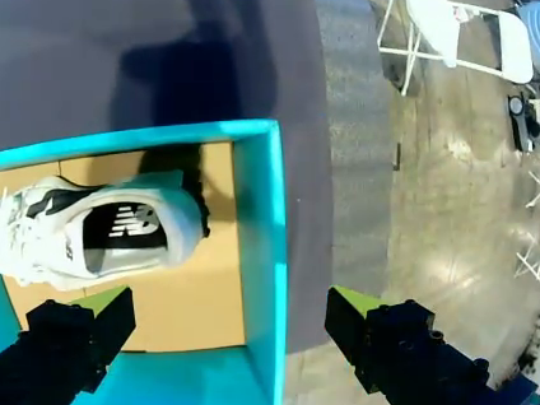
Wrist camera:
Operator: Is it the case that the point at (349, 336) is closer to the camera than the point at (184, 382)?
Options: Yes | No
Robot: Yes
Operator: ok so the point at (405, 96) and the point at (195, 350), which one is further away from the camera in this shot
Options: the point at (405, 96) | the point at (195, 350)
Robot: the point at (405, 96)
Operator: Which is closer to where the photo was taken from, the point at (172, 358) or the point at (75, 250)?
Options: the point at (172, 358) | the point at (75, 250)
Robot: the point at (75, 250)
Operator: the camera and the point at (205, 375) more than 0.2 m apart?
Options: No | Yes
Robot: Yes
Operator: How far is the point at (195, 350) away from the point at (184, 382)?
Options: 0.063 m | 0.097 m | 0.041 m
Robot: 0.063 m
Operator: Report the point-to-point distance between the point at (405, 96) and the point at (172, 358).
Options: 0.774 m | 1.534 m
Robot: 1.534 m
